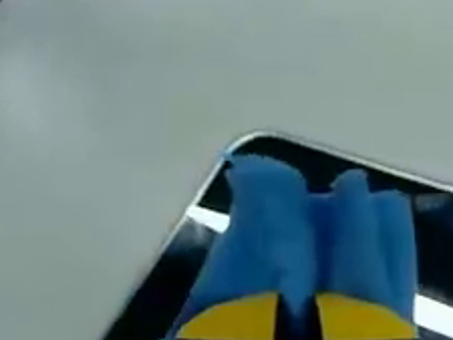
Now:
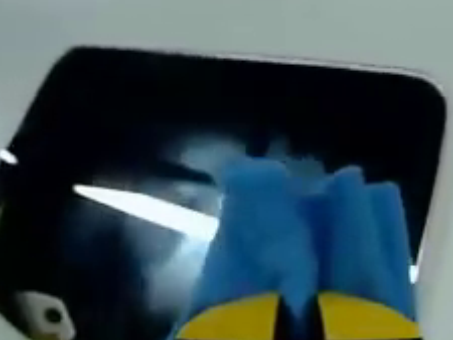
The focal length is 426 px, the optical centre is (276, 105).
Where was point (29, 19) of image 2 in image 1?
[165, 51]
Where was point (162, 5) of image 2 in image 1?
[407, 89]
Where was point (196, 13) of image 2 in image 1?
out of view
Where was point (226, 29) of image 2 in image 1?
out of view
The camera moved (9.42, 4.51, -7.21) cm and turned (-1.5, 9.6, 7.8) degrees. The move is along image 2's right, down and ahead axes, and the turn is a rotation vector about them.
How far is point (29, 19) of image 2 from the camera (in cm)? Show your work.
In image 1: (165, 51)
Lens distortion: too large to triangulate
Depth ≈ 30.7 cm
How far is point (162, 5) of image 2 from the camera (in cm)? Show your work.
In image 1: (407, 89)
Lens distortion: too large to triangulate
Depth ≈ 25.0 cm
